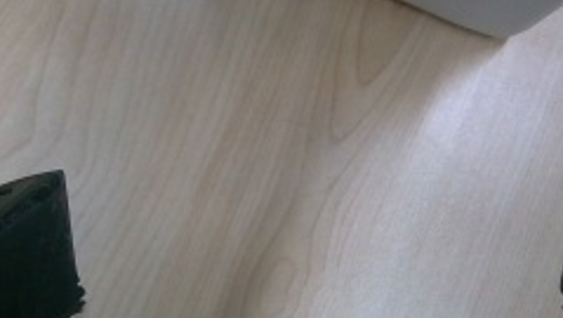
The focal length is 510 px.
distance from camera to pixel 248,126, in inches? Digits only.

8.6

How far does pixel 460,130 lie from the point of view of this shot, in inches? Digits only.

8.9

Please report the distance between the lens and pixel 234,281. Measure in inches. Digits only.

8.2

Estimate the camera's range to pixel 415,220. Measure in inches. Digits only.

8.6

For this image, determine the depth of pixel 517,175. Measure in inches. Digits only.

8.8

